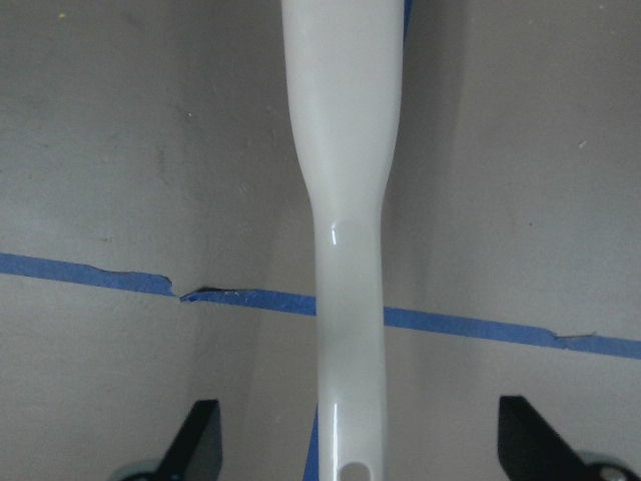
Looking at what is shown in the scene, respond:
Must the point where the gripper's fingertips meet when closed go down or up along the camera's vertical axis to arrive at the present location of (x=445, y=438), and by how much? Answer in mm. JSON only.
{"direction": "down", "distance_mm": 48}

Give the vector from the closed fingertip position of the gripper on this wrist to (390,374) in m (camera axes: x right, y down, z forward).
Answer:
(0.022, 0.010, 0.077)

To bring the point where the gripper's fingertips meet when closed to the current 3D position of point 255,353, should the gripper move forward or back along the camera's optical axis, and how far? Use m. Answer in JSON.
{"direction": "forward", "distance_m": 0.072}

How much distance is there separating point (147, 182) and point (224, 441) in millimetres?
140

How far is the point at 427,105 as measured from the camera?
200 millimetres

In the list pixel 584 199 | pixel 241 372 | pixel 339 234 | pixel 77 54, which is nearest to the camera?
pixel 339 234

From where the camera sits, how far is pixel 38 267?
0.711 ft

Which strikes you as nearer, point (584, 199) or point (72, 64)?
point (72, 64)

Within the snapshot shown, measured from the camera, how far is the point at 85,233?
213 millimetres

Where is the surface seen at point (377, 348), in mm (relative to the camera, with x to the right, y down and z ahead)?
(17, 38, 157)

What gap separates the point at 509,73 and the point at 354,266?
0.372 feet

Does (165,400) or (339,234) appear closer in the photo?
(339,234)

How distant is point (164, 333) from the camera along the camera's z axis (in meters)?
0.227

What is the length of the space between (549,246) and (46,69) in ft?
0.777

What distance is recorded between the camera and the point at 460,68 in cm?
19.7

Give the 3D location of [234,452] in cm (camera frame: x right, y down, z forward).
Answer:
(-4.9, 11.5, 24.7)

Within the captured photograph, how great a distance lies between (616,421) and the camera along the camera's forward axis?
24.8cm

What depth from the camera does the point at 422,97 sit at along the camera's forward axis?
199 mm

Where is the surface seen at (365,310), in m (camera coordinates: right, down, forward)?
(0.013, 0.024, 0.156)

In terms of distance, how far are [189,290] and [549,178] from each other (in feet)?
0.574

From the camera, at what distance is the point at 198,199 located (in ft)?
0.689

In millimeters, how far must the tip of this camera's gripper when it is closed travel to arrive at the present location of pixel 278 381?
85

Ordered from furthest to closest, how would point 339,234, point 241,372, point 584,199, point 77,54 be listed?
point 241,372 → point 584,199 → point 77,54 → point 339,234

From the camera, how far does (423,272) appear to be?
0.221 meters

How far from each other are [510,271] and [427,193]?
0.057 m

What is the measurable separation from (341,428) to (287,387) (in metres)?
0.088

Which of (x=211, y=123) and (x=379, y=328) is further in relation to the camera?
(x=211, y=123)
